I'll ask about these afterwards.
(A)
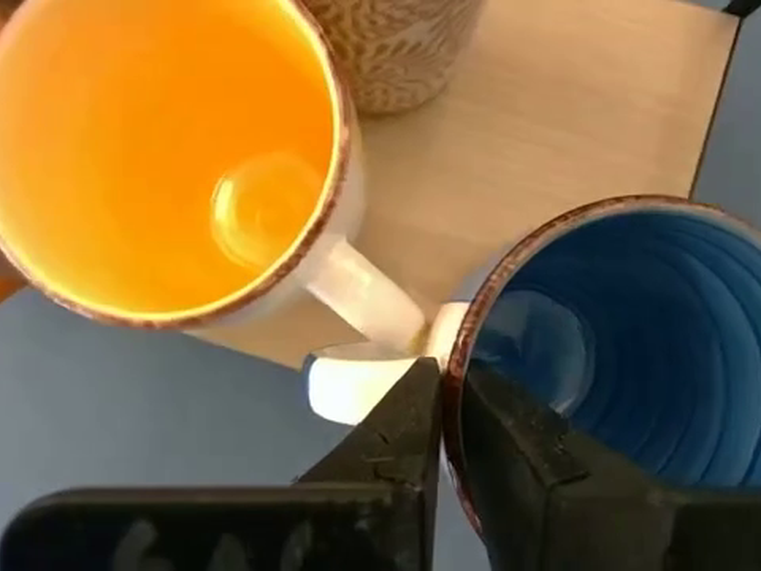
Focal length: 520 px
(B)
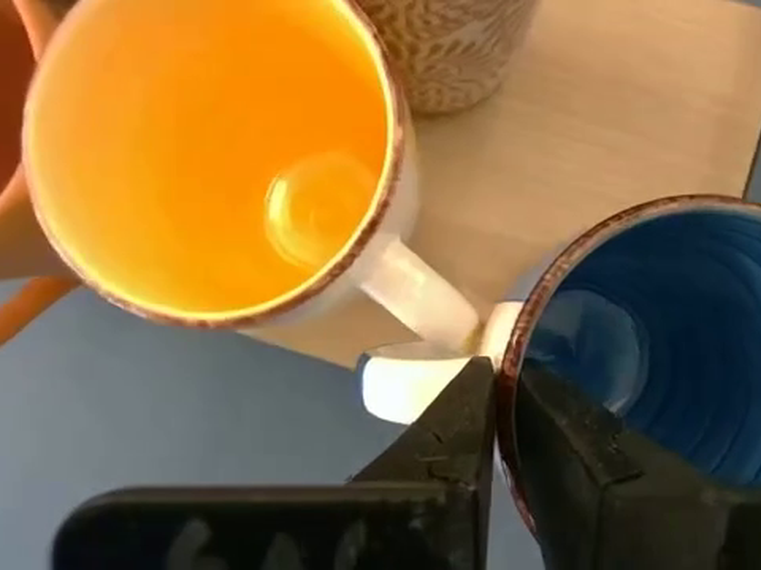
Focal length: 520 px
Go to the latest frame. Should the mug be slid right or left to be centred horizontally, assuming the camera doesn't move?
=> left
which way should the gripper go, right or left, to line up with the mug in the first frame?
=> right
